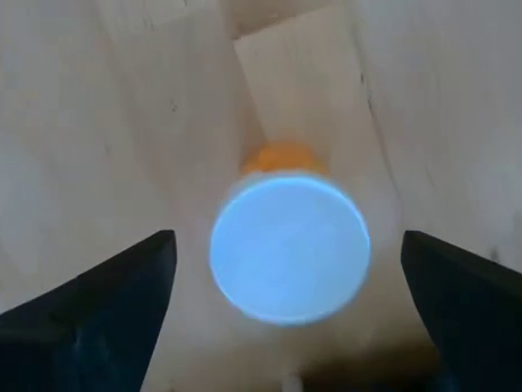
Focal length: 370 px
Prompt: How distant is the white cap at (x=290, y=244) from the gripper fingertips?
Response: About 3 mm from the white cap at (x=290, y=244).

